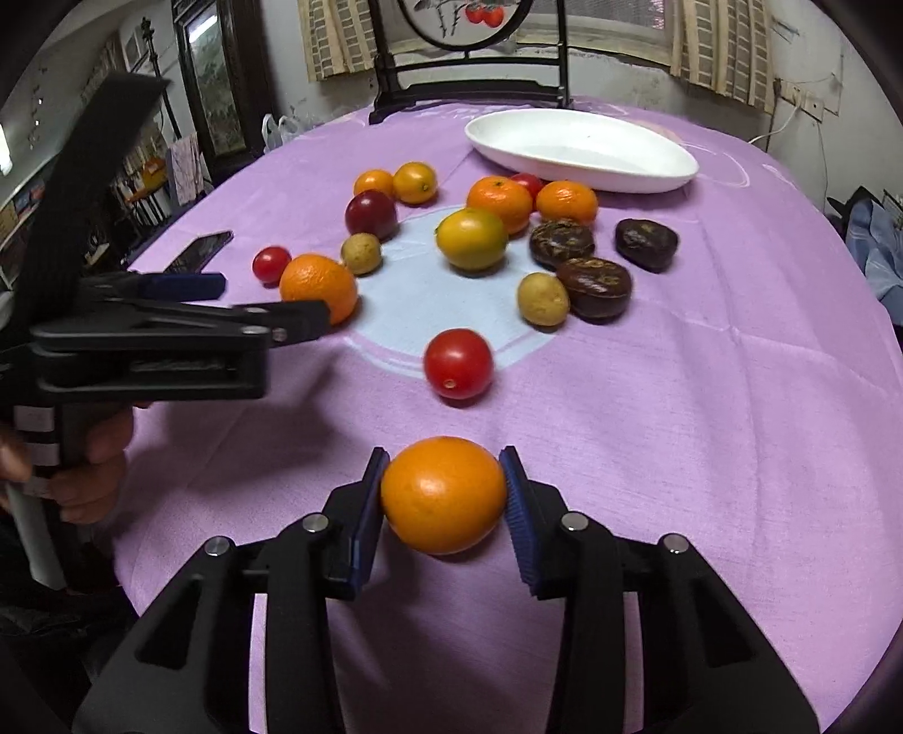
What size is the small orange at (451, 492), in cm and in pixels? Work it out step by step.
Actual size ≈ 3.5 cm
Endpoints: (385, 515), (504, 475)
Size in pixels = √((504 − 385)² + (515 − 475)²) = 126 px
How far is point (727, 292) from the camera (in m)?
0.168
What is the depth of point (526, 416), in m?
0.140
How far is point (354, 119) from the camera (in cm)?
53.5
